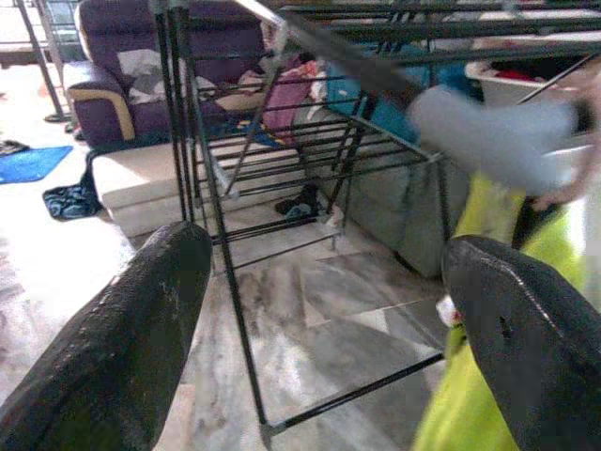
From the camera's viewpoint, is the spot at pixel x=373, y=334 closer in than the spot at pixel x=547, y=231?
No.
Tell me how far into the scene the spot at pixel x=169, y=257 sits, measured from the camera.
That's 0.076 m.
please estimate depth for the spot at pixel x=369, y=318
It's about 1.127 m away.
which one is more distant the spot at pixel x=504, y=147 or the spot at pixel x=526, y=358
The farther one is the spot at pixel x=504, y=147.
